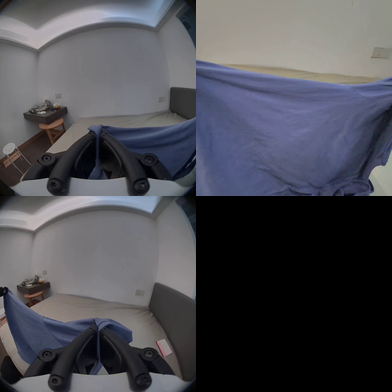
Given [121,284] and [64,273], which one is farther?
[64,273]

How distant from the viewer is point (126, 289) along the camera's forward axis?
123.4 centimetres

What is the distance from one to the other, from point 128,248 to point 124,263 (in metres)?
0.27

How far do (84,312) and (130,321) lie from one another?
62.4 centimetres

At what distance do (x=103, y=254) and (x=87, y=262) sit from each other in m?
0.32

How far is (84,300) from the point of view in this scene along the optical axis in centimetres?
131.1

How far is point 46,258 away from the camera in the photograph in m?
1.35

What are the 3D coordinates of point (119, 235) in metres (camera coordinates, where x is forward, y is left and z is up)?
(0.957, -0.368, 1.011)

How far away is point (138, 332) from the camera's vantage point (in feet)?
2.13

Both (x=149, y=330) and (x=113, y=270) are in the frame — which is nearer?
(x=149, y=330)

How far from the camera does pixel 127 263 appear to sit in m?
1.09

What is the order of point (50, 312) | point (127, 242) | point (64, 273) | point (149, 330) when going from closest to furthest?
1. point (149, 330)
2. point (50, 312)
3. point (127, 242)
4. point (64, 273)

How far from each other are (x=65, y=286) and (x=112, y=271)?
1.01 meters

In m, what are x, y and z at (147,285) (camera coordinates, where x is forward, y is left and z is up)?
(1.119, -0.910, 0.167)

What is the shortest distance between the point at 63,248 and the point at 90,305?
128.5 cm

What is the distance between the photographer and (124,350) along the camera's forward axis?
0.05 meters

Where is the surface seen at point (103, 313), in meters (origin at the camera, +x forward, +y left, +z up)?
(0.975, -0.076, -0.271)

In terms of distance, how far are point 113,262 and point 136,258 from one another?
40.8cm

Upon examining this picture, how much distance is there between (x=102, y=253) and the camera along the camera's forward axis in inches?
44.22

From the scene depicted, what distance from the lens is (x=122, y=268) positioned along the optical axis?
44.76 inches

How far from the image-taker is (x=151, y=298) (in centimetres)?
111.6

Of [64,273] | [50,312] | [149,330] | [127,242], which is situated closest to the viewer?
[149,330]

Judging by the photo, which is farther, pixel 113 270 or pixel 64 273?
pixel 64 273
